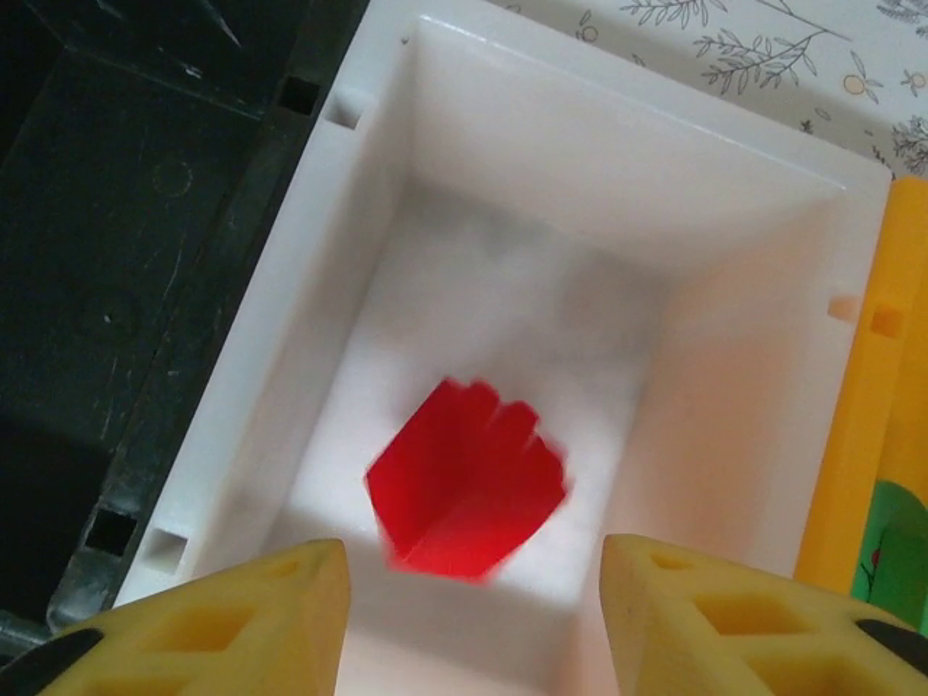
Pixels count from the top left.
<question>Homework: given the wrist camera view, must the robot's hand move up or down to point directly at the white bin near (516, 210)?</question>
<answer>up</answer>
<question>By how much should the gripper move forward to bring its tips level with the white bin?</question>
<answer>roughly 12.0 cm</answer>
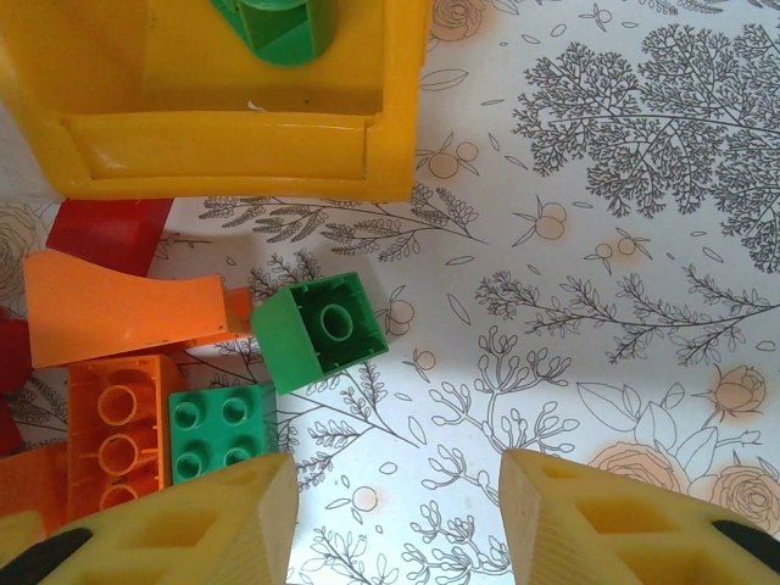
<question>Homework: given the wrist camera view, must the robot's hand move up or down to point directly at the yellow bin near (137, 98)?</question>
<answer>up</answer>
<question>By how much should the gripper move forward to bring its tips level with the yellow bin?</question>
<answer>roughly 13.2 cm</answer>
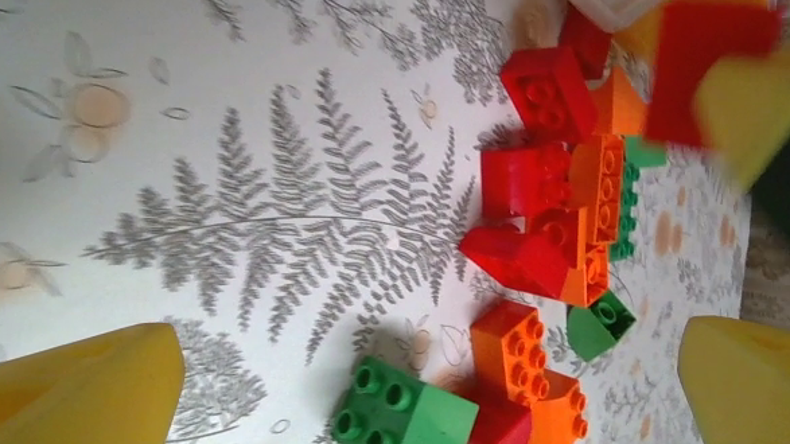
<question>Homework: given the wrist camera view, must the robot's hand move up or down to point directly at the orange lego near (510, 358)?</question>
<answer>down</answer>
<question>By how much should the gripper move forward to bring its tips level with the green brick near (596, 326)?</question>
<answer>roughly 16.4 cm</answer>
